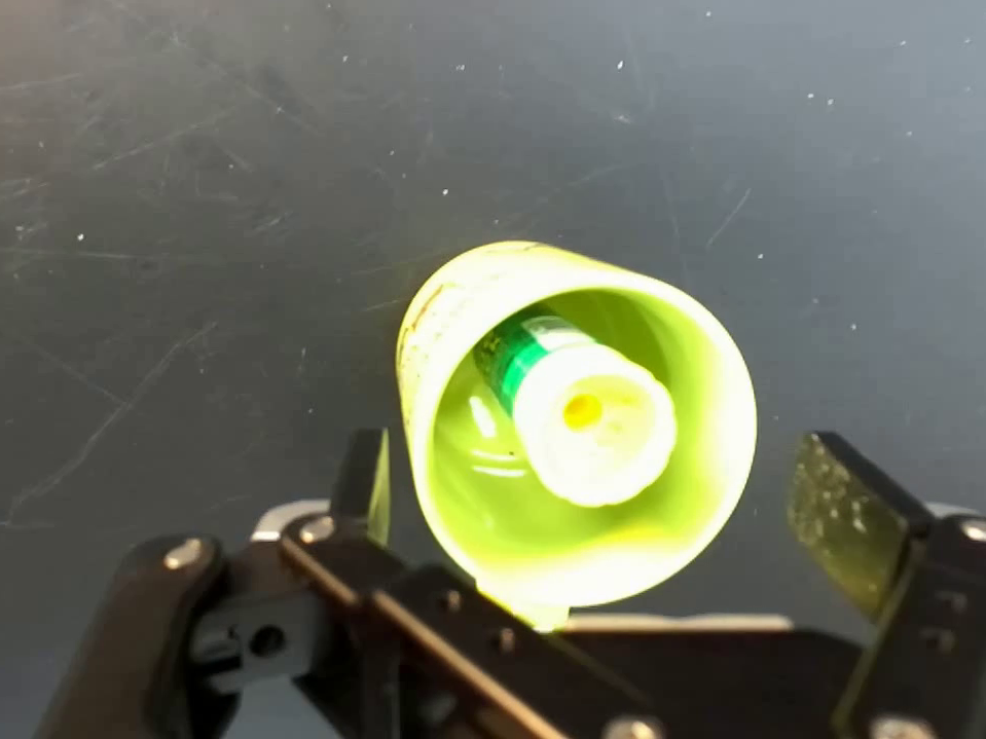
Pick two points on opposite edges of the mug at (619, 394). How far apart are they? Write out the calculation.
True span ≈ 8.2 cm
Edges: (414, 480), (735, 346)
Apparent span = √((735 − 414)² + (480 − 346)²) = 348 px
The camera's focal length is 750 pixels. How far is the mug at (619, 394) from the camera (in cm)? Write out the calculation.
Depth = focal length × true span / apparent span = 750 × 8.2 / 348 = 17.7 cm
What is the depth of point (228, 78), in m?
0.24
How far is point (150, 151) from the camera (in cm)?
24.3
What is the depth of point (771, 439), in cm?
30.0
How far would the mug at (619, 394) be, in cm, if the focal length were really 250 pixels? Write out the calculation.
Depth = focal length × true span / apparent span = 250 × 8.2 / 348 = 5.9 cm
